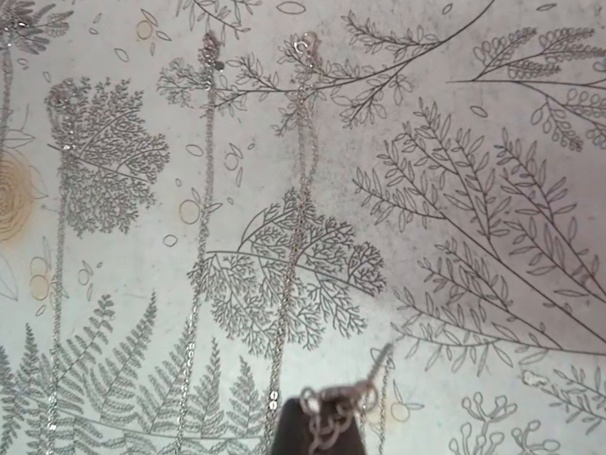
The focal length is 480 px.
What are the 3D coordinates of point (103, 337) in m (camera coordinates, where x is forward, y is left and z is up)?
(0.209, 0.082, -0.040)

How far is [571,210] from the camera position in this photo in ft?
0.482

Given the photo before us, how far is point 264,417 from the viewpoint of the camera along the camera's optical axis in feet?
0.617

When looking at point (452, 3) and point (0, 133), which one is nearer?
point (452, 3)

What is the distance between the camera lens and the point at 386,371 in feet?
0.562

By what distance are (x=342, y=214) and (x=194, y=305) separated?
6.8 cm

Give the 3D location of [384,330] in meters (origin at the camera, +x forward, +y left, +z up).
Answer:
(0.170, -0.028, -0.031)

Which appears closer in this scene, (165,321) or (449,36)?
(449,36)

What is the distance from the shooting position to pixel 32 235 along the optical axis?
21.7cm

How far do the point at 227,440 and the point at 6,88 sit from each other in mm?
171

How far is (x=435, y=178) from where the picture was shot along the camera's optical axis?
159mm

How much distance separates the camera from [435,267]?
0.532ft

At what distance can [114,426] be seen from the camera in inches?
8.28

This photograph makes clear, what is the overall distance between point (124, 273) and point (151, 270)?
0.043ft

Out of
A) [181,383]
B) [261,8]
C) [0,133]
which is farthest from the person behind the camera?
[0,133]

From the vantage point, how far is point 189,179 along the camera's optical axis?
0.189 metres

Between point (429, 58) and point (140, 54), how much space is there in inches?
4.56
